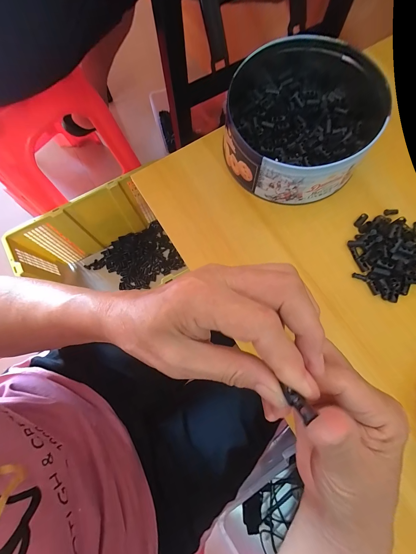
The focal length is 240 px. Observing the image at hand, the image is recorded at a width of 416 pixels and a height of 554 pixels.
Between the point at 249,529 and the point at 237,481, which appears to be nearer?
the point at 237,481

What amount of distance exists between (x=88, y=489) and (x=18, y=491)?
10.3 centimetres

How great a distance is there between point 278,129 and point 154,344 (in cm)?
32.4

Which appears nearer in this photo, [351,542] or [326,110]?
[351,542]

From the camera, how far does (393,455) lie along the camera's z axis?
0.14 meters

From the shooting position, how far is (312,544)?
0.567 feet

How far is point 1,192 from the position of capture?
113.9 centimetres

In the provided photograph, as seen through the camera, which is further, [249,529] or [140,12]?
[140,12]

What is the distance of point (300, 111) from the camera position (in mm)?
334

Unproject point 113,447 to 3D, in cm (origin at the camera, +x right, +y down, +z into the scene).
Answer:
(-12.0, 21.6, 30.6)

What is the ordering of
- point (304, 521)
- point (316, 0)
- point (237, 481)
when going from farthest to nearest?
1. point (316, 0)
2. point (237, 481)
3. point (304, 521)

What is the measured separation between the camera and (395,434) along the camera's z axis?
140 mm

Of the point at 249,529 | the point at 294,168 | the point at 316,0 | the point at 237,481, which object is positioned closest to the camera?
the point at 294,168

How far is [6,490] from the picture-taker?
0.16 meters

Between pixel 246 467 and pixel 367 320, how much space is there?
293 millimetres

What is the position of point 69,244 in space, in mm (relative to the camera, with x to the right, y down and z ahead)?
(-434, -102, 758)

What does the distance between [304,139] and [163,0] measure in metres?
0.24

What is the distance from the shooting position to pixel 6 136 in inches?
19.39

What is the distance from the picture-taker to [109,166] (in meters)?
1.07

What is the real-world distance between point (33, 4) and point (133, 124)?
919 millimetres

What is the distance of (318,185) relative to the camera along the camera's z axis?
0.29 meters

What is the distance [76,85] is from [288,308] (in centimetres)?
64.4

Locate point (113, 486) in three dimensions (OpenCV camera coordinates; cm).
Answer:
(-10.7, 23.6, 27.3)
